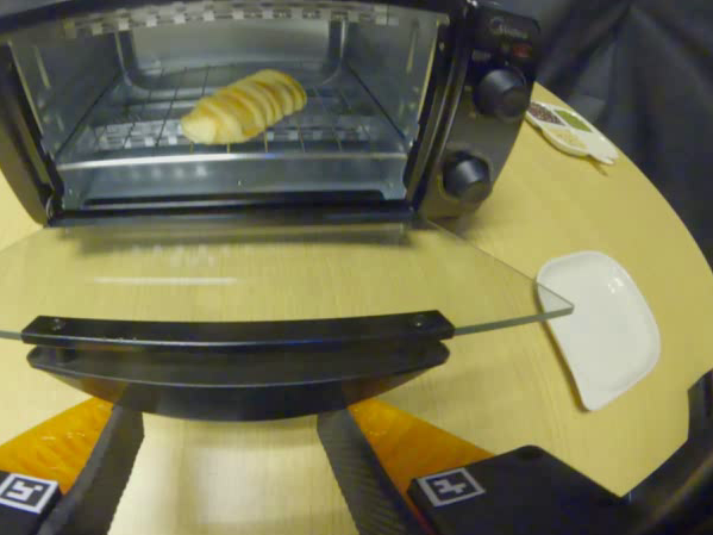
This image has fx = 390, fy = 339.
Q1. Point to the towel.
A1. no towel visible

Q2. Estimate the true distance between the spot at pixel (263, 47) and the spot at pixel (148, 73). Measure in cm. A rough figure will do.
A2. 13 centimetres

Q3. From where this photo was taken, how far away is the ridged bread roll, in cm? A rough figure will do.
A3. 23 centimetres

